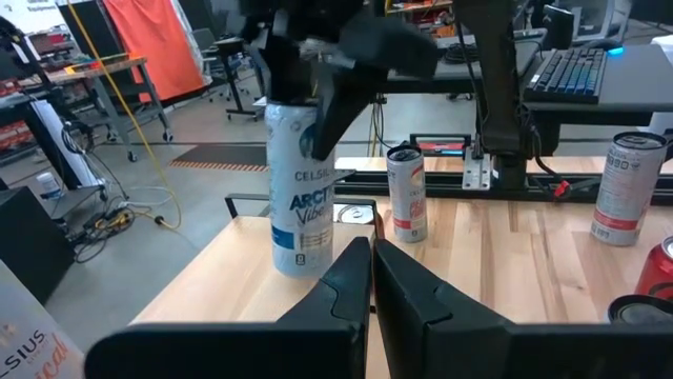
For this image, determine the depth of point (594, 203). -> About 22.7 inches.
Looking at this photo, is point (446, 63) or point (262, 312) farther from where the picture was taken? -> Point (446, 63).
Tell me how far into the scene point (137, 86) sits, measured from the camera. -> About 153.9 inches.
Which is the far one, point (334, 104) or point (164, 34)? -> Point (164, 34).
